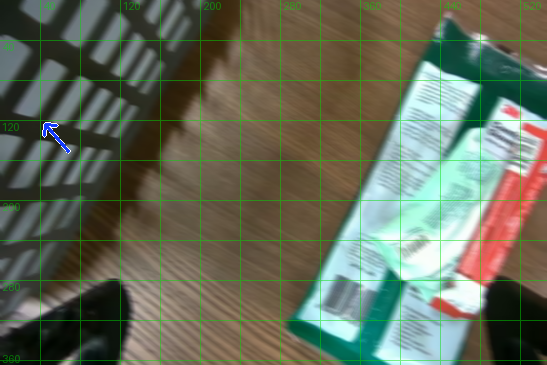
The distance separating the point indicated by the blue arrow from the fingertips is 16.7 centimetres.
